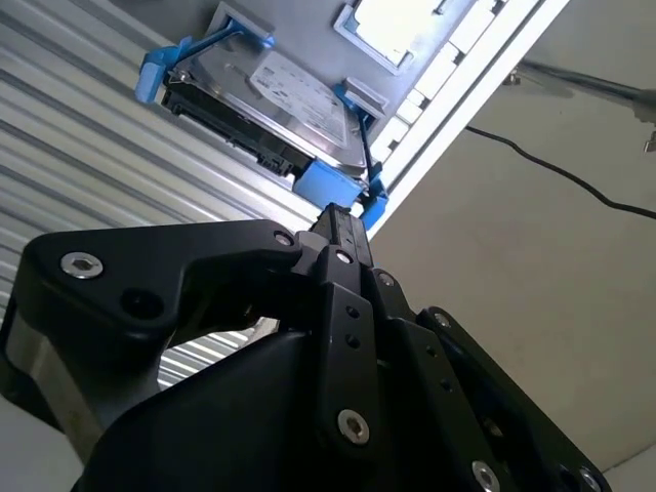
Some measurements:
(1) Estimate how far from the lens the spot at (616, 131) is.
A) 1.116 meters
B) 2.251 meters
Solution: A
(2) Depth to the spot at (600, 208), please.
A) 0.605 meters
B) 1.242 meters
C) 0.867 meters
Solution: B
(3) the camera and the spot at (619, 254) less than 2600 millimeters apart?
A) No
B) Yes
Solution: B
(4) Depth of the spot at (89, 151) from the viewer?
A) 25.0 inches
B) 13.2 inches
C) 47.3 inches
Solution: B
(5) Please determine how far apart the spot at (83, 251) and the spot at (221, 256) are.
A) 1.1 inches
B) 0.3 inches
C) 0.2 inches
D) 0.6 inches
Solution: A
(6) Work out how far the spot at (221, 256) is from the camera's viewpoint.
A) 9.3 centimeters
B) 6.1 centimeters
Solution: A
